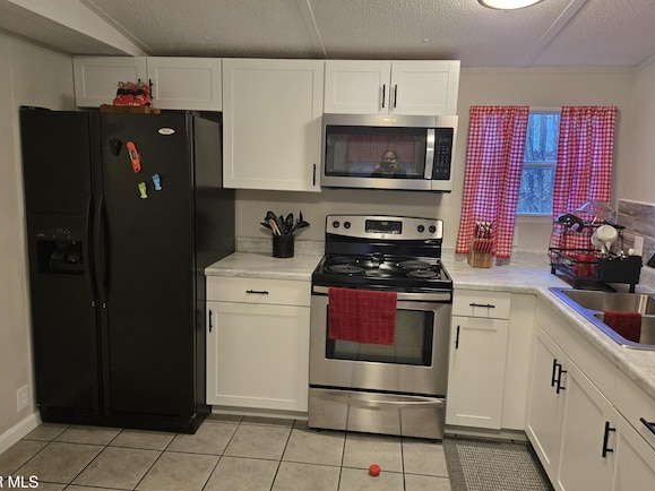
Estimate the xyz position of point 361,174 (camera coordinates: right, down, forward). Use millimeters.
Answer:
(196, -409, 2569)

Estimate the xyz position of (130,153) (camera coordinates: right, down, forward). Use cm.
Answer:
(-101, -47, 229)

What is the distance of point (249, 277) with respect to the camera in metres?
2.52

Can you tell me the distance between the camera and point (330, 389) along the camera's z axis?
252 cm

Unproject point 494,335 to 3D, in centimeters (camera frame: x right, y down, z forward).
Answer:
(90, 48, 240)

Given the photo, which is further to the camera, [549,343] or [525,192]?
[525,192]

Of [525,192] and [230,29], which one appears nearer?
[230,29]

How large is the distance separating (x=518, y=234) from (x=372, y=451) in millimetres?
1607

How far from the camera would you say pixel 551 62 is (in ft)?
8.56

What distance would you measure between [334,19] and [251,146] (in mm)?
874

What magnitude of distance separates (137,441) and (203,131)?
5.60ft

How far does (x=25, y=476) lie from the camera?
7.04 feet

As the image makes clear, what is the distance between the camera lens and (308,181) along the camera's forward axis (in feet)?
8.82

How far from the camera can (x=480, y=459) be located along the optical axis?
2354 millimetres

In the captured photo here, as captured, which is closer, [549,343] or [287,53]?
[549,343]

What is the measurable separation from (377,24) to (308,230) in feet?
4.43

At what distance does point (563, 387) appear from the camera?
193 centimetres

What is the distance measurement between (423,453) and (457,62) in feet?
7.02

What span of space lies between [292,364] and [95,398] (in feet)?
3.57

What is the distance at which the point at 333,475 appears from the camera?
2.21m

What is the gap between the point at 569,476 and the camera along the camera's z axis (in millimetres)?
1820
